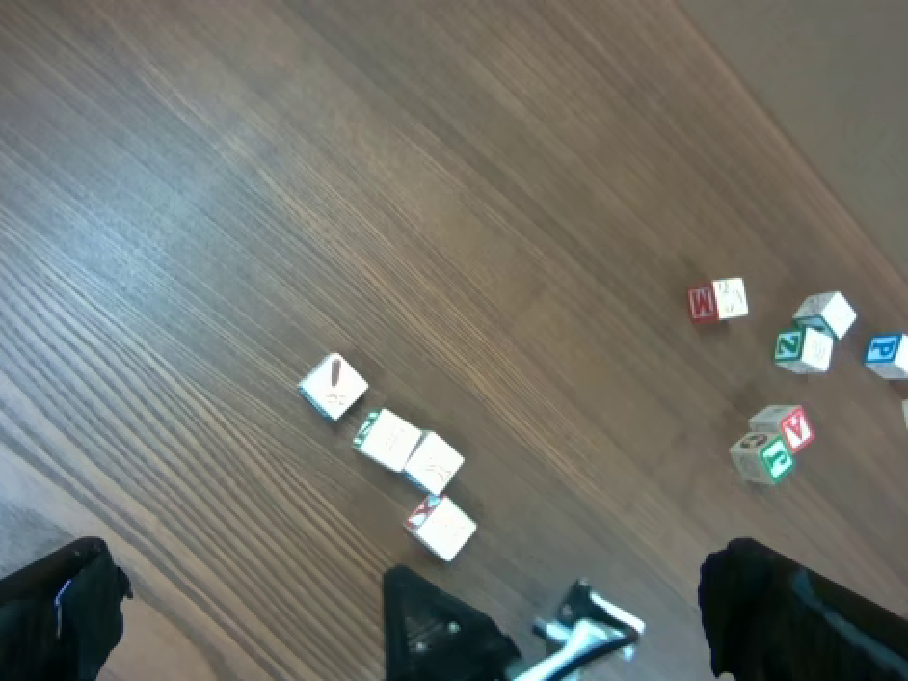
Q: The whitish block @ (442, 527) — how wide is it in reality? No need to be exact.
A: About 4 centimetres, judging by the image.
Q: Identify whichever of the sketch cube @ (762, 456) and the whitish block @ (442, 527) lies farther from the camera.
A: My answer is the sketch cube.
